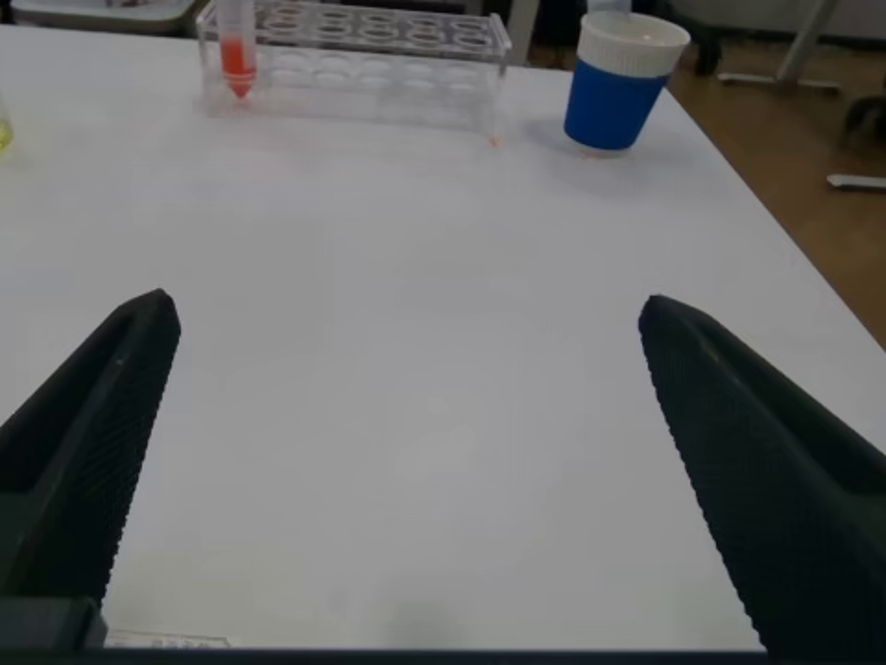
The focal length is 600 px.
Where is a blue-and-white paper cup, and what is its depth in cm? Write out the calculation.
Position in the image: (634, 45)
Edge pixels: (574, 75), (660, 90)
Size in pixels = √((660 − 574)² + (90 − 75)²) = 87 px
Real size ≈ 6.3 cm
Distance = focal length × real size / size in pixels = 600 × 6.3 / 87 = 43.4 cm
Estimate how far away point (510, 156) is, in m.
0.48
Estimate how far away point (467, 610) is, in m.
0.22
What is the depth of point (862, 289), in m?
1.60
